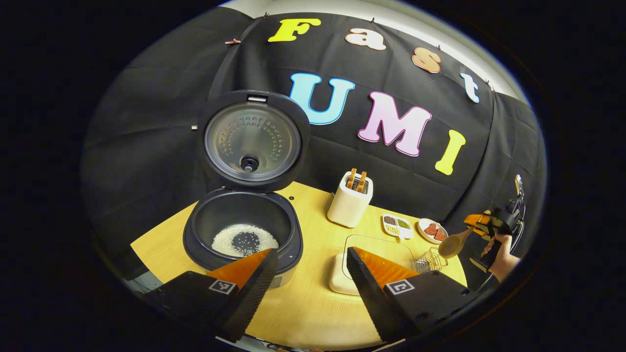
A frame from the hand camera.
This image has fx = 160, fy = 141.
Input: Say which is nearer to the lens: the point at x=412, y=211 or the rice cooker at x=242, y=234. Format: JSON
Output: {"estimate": "rice cooker at x=242, y=234"}
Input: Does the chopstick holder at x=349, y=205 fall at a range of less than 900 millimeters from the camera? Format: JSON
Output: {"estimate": true}
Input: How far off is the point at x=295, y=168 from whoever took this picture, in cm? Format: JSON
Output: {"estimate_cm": 34.7}
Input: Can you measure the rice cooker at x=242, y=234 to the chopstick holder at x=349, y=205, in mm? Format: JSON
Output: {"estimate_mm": 351}
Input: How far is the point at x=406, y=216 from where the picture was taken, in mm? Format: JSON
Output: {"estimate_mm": 687}
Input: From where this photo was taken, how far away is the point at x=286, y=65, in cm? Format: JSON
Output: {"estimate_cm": 61.8}
